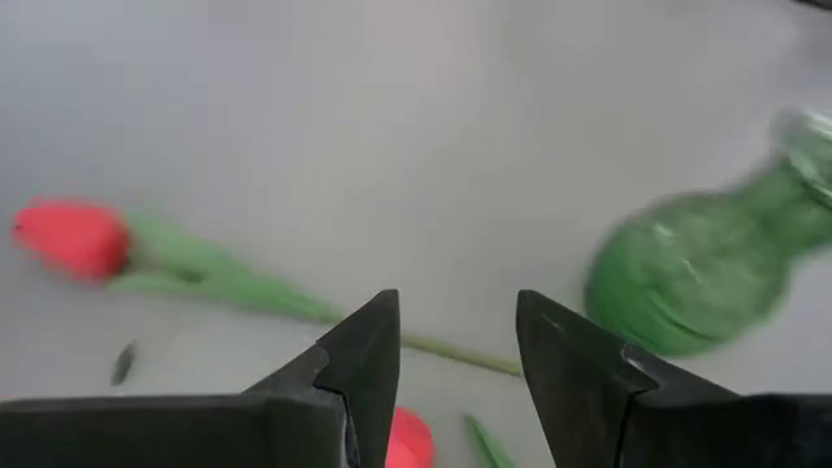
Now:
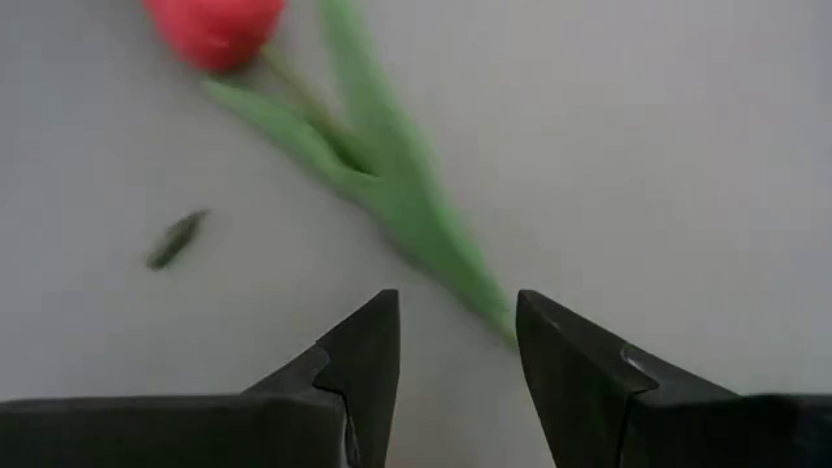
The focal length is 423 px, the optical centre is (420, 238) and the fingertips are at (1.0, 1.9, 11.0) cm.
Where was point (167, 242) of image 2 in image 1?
[118, 369]
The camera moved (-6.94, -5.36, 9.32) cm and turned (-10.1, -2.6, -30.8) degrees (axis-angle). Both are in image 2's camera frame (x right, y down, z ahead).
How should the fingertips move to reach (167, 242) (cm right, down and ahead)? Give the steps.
Match in image 1: (118, 369)
Lens distortion: small
Without the rotation = (118, 369) rotated by (10.1, 2.6, 30.8) degrees = (143, 132)
Parallax in y = 132 - 242 = -110 px
Pixels from centre = 132 - 238 = -106 px
Depth = (focal length × move down - pixels from centre × move ahead) / parallax = (423 × (-5.36) - (-106) × 9.32) / (-110) = (-2267.28 - (-987.92)) / (-110) = -1279.36 / (-110) = 11.6 cm
Right of the camera = (x - centre x) × depth / focal length = (167 - 420) × 11.6 / 423 = -6.9 cm
Down from the camera = (y - centre y) × depth / focal length = (242 - 238) × 11.6 / 423 = 0.1 cm
From the fingertips = (right, down, depth) - fingertips = (-6.9, 0.1, 11.6) - (1.0, 1.9, 11.0) = (-7.9, -1.8, 0.6) cm
Would the fingertips close on that exact spot? no
